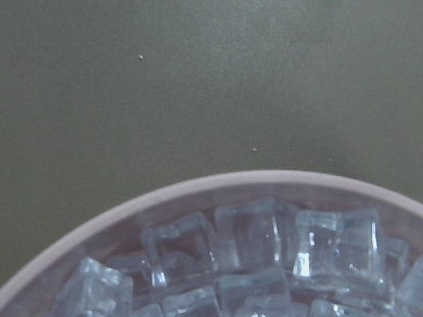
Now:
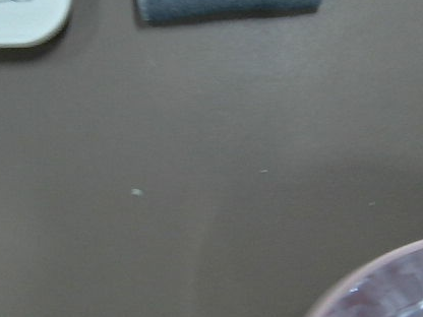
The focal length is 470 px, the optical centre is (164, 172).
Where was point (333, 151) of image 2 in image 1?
[235, 68]
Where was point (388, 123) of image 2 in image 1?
[313, 62]
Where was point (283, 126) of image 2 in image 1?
[187, 11]
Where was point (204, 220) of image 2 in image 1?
[37, 89]
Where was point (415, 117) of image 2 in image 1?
[345, 67]
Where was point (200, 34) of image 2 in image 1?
out of view
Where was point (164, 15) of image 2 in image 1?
out of view
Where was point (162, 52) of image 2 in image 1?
out of view
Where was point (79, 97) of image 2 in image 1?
out of view
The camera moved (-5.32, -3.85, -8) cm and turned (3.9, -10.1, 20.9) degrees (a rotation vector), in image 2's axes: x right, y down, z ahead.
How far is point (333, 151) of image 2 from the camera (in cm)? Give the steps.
Same point in image 1: (235, 68)
Lens distortion: small
With the camera's turn undone = (235, 68) rotated by (-3.9, 10.1, -20.9) degrees = (282, 63)
Disparity in y = 63 - 151 = -88 px
Pixels from centre = 63 - 172 = -109 px
Depth = (focal length * move down - pixels from centre * move ahead) / disparity = (470 * (-3.85) - (-109) * (-8)) / (-88) = (-1809.5 - 872) / (-88) = -2681.5 / (-88) = 30.5 cm
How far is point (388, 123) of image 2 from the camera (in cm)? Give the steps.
Same point in image 1: (313, 62)
Lens distortion: small
With the camera's turn undone = (313, 62) rotated by (-3.9, 10.1, -20.9) degrees = (358, 25)
Disparity in y = 25 - 123 = -98 px
Pixels from centre = 25 - 172 = -147 px
Depth = (focal length * move down - pixels from centre * move ahead) / disparity = (470 * (-3.85) - (-147) * (-8)) / (-98) = (-1809.5 - 1176) / (-98) = -2985.5 / (-98) = 30.5 cm
